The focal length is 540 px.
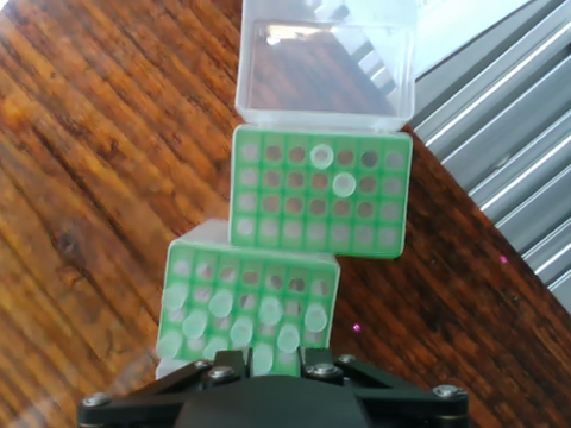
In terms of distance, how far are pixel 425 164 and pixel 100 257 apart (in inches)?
12.85

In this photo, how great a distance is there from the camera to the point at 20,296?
0.538m

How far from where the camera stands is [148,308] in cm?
53.4

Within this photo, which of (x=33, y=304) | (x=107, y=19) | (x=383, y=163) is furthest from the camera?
(x=33, y=304)

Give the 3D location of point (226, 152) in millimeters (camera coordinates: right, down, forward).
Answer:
(-56, -58, 511)

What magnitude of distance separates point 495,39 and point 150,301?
40.8cm

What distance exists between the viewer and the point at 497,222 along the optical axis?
512mm

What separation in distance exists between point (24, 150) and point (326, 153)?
1.033 ft

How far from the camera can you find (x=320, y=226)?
380 millimetres

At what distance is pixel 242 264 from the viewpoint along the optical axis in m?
0.380

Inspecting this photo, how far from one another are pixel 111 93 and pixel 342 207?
0.869ft

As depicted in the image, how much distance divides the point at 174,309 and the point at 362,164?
168 mm

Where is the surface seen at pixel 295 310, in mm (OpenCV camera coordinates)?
(7, 69, 382)

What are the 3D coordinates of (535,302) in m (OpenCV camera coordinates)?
(0.240, 0.085, 0.519)

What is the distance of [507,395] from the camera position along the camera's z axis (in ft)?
1.747

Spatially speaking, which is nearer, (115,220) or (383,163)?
(383,163)

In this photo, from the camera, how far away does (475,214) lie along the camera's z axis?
1.673 ft

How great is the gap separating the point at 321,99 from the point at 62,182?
0.261 meters

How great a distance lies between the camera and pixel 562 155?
50.1cm

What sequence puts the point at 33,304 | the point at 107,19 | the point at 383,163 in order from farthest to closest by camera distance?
the point at 33,304
the point at 107,19
the point at 383,163

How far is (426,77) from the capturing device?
1.624ft

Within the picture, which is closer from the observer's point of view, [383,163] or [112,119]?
[383,163]

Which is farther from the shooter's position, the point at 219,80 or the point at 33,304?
the point at 33,304
